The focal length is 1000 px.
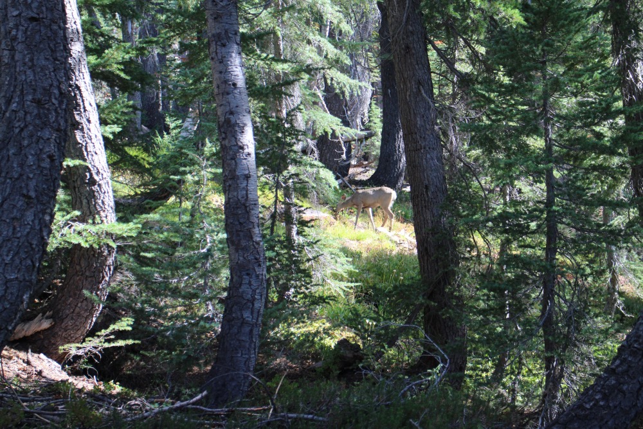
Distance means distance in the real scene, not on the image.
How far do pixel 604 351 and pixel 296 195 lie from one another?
6096 millimetres

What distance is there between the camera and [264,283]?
33.1 ft

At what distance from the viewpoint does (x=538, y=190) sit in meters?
17.0

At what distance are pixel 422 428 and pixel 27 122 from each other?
3.96 m

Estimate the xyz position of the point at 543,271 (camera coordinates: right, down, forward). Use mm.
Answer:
(2458, 635, 11047)

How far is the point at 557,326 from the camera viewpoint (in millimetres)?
11273

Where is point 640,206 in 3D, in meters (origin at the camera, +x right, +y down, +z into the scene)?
(3.83, -0.10, 11.98)

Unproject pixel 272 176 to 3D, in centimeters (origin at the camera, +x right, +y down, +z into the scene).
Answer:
(-68, -54, 1404)

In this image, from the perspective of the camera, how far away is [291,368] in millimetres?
13750

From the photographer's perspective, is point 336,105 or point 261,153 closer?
point 261,153

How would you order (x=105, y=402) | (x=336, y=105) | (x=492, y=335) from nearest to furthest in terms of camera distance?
(x=105, y=402)
(x=492, y=335)
(x=336, y=105)

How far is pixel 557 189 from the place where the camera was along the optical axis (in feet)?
38.0

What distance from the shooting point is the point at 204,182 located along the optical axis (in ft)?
49.0

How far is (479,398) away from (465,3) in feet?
19.2

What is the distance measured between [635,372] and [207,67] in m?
7.91

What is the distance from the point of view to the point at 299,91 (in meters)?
17.8

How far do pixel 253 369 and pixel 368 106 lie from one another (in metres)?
41.5

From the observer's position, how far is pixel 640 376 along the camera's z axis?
23.8 ft

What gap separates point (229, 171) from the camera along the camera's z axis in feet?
32.5

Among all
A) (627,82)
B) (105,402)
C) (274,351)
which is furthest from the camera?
(627,82)

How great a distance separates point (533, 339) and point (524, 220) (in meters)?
1.32

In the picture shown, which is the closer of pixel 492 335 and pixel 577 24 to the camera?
pixel 492 335

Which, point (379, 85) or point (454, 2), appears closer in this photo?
point (454, 2)
